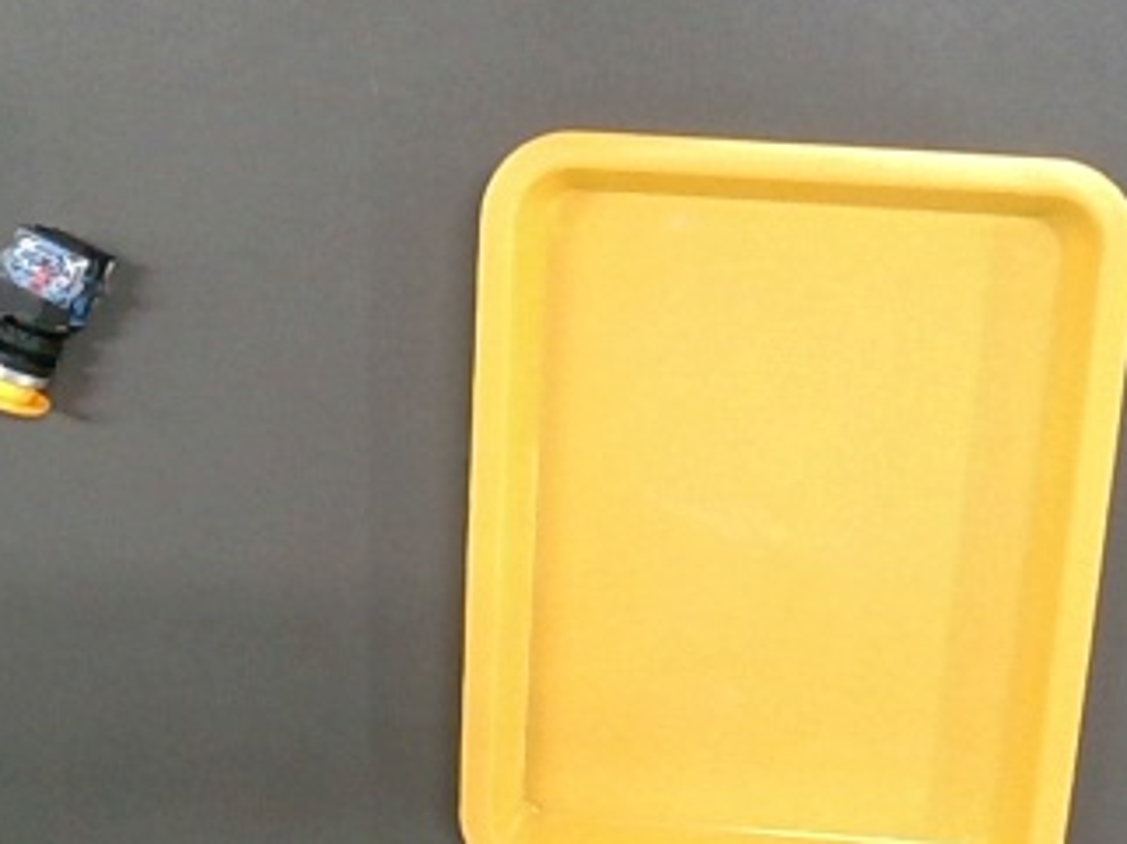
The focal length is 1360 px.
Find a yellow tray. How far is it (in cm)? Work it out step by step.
Pixel: (796, 390)
Edges: (469, 511), (1101, 547)
Span in the image = √((1101 - 469)² + (547 - 511)²) = 633 px
Real span ≈ 26.6 cm
Depth = focal length × real span / span in the image = 1360 × 26.6 / 633 = 57.2 cm
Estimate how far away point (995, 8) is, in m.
0.55
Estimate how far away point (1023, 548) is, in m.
0.59
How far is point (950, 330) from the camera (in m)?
0.57
